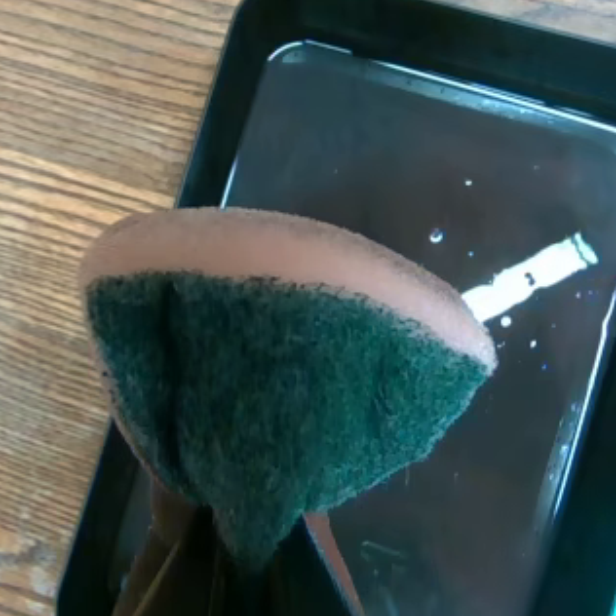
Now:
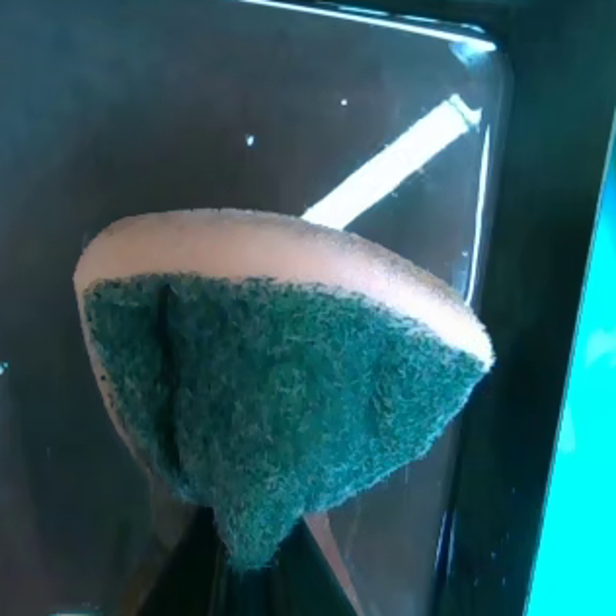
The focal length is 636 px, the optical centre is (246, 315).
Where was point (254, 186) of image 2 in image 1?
[465, 213]
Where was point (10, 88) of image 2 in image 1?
[315, 124]
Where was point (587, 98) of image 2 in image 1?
out of view
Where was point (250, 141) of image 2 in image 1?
[468, 183]
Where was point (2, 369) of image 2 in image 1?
hidden
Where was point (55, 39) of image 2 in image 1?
[350, 98]
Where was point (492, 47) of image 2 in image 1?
out of view
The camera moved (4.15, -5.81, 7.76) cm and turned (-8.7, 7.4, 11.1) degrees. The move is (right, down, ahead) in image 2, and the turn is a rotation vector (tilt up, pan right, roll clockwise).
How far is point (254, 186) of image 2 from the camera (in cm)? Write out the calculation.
Same point in image 1: (465, 213)
Lens distortion: small
With the camera's turn undone = (465, 213) rotated by (8.7, -7.4, -11.1) degrees = (351, 83)
Parallax in y = 83 − 186 = -103 px
Pixels from centre = 83 − 315 = -232 px
Depth = (focal length × move down − pixels from centre × move ahead) ÷ parallax = (636 × (-5.81) − (-232) × 7.76) ÷ (-103) = (-3695.16 − (-1800.32)) ÷ (-103) = -1894.84 ÷ (-103) = 18.4 cm
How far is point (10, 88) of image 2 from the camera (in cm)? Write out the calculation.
Same point in image 1: (315, 124)
Lens distortion: small
With the camera's turn undone = (315, 124) rotated by (8.7, -7.4, -11.1) degrees = (185, 11)
Parallax in x = 185 − 10 = 175 px
Pixels from centre = 185 − 246 = -61 px
Depth = (focal length × move right − pixels from centre × move ahead) ÷ parallax = (636 × 4.15 − (-61) × 7.76) ÷ 175 = (2639.4 − (-473.36)) ÷ 175 = 3112.76 ÷ 175 = 17.8 cm
